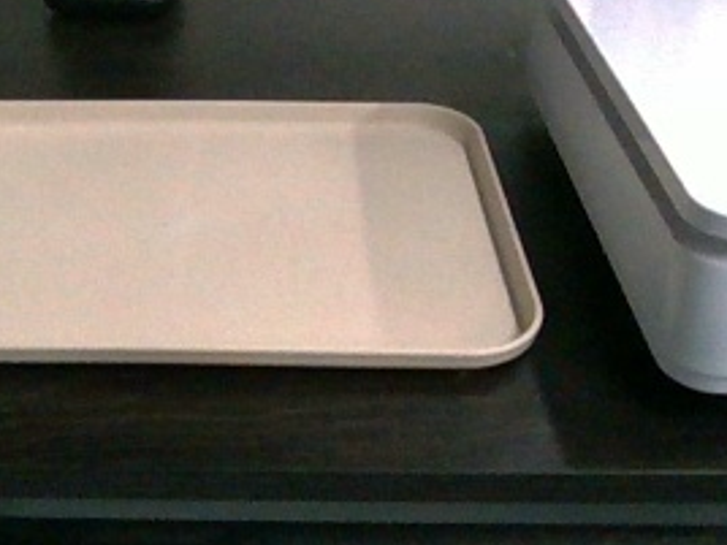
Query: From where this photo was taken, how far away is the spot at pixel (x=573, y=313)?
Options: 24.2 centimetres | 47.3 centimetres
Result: 47.3 centimetres
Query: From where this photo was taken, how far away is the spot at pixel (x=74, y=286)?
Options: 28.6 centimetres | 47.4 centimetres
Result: 47.4 centimetres
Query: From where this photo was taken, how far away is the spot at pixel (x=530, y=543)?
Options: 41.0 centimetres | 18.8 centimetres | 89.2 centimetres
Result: 41.0 centimetres
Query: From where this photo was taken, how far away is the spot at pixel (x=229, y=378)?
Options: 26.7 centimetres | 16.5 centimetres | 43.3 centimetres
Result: 43.3 centimetres
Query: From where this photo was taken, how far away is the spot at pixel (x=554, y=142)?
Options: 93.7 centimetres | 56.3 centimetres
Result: 56.3 centimetres
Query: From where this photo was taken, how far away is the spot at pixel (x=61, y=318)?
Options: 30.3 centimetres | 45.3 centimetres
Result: 45.3 centimetres
